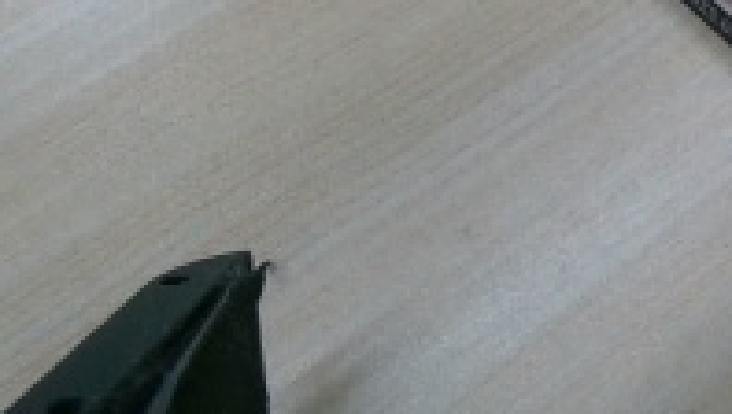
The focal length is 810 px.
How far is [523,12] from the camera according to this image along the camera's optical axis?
13.9cm

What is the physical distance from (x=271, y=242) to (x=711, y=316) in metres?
0.067

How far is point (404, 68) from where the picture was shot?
138 mm

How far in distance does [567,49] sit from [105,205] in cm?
7.9

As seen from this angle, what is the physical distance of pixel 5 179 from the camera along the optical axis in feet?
0.463

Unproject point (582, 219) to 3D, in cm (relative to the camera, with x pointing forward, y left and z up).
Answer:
(12.0, -3.3, -0.2)

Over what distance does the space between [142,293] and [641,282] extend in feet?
0.224

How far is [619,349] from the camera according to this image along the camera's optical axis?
0.109m

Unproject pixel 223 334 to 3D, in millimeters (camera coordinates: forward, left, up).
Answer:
(84, 14, -13)

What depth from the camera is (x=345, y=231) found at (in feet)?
0.414

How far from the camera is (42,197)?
0.138 metres

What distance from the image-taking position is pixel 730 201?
0.382 ft

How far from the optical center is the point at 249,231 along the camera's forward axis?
0.423 feet

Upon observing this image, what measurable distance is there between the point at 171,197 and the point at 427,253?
42mm

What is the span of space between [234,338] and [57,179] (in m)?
0.066

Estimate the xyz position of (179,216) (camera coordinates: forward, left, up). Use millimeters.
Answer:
(132, 28, -2)

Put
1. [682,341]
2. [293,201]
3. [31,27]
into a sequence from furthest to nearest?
1. [31,27]
2. [293,201]
3. [682,341]

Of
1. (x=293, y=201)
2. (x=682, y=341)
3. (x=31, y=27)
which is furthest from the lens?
(x=31, y=27)

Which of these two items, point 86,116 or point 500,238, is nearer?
point 500,238

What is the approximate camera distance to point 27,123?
0.478ft

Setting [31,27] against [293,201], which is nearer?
[293,201]

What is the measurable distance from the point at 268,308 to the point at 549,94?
0.056m

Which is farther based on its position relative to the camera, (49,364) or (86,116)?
(86,116)
